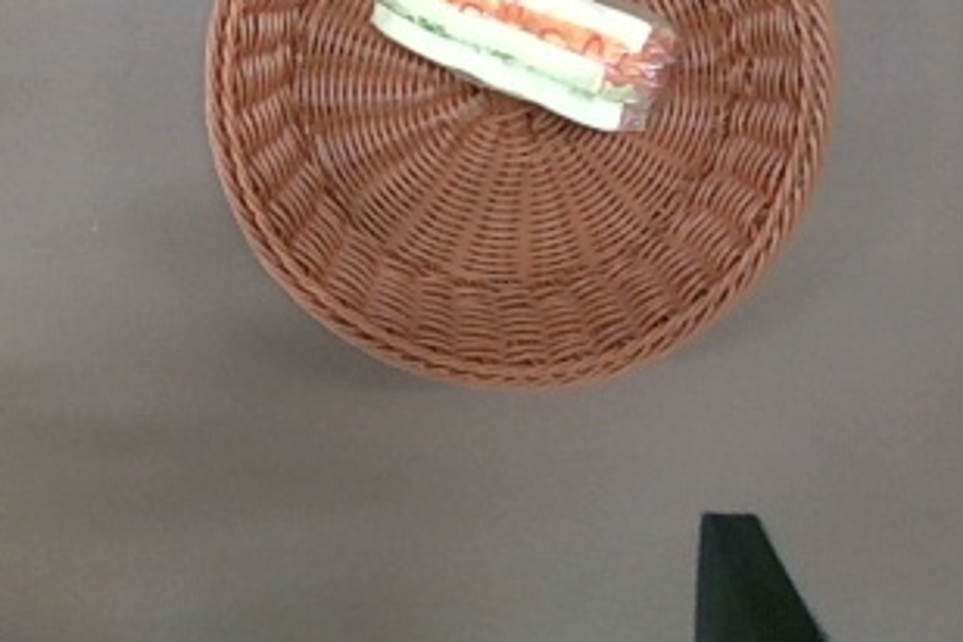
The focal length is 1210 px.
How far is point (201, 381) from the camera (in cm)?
64.8
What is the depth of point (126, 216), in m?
0.631
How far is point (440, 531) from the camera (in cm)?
66.4
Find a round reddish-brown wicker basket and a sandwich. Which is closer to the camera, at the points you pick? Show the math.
Round reddish-brown wicker basket: pixel (310, 191), depth ≈ 60.4 cm
Sandwich: pixel (522, 35), depth ≈ 51.5 cm
Comparison: 51.5 < 60.4
Closer: sandwich
